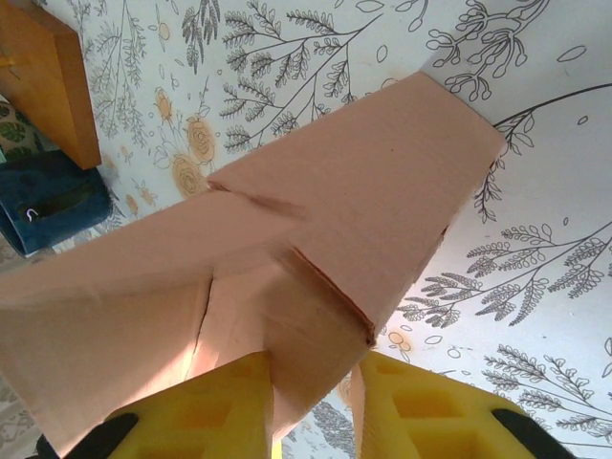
**To bring the dark blue cup to the paper box at <292, 260>, is the motion to the right or to the left in the image?**
right

**Is the gripper's fingertip position past the brown wooden board at <43, 81> after moving 20 inches forward? Yes or no?**
yes

**From the brown wooden board at <43, 81>, is the gripper toward the right or left edge of the image?**
right

**To get the brown wooden board at <43, 81> to the dark blue cup, which way does it have to go in the frame: down or up?**
down

